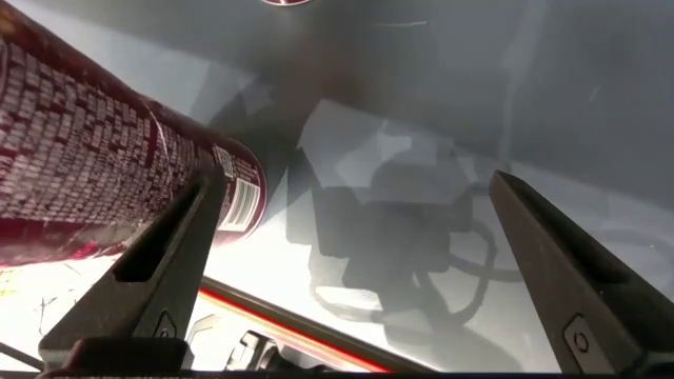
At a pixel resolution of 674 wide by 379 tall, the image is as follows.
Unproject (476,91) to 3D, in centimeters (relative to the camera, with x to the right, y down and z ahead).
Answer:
(7.7, -5.4, 18.8)

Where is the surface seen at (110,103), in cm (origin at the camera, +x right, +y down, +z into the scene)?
(-6.2, -2.4, 9.4)

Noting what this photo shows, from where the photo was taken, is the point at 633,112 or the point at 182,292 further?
the point at 633,112

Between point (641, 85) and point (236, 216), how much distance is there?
0.22m

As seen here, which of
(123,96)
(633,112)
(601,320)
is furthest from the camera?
(633,112)

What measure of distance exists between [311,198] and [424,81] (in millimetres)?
91

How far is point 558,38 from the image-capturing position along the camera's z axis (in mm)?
185

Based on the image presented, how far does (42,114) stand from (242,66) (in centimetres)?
15.0

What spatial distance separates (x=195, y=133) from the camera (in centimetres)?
14.0

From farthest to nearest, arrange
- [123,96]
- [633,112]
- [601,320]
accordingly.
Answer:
[633,112] → [123,96] → [601,320]

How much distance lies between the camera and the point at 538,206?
99mm

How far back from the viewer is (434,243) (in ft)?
0.60

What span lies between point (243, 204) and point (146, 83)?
0.382 ft

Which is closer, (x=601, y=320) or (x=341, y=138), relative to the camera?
(x=601, y=320)

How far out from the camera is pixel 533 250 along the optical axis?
97mm

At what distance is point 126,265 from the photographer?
0.08m

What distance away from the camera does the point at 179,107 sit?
0.22 m

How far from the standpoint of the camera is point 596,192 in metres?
0.17

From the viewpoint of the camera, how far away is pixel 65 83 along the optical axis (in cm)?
8.2

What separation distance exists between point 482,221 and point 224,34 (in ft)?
0.63

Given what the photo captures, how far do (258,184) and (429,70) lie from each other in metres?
0.12

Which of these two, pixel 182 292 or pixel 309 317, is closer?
pixel 182 292

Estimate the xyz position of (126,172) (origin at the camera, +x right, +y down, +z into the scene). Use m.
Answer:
(-0.062, -0.005, 0.102)
